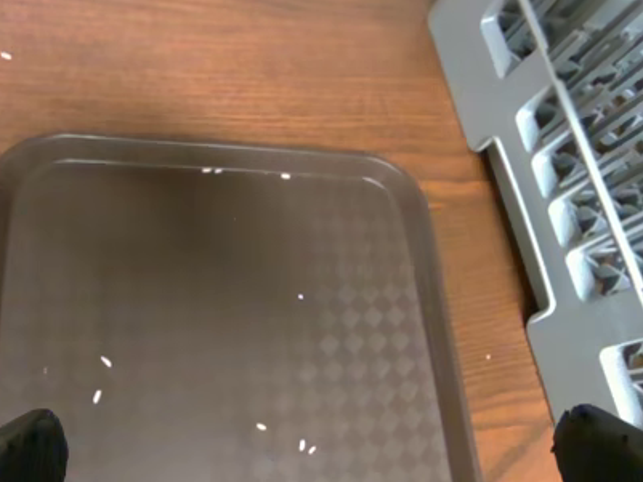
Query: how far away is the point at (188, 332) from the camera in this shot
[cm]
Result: 32.1 cm
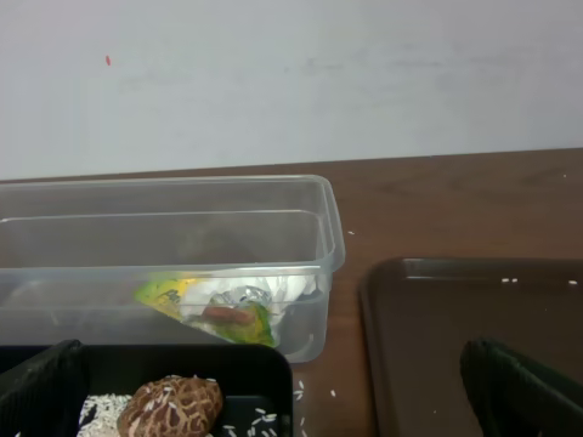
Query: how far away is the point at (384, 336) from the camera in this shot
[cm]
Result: 31.2 cm
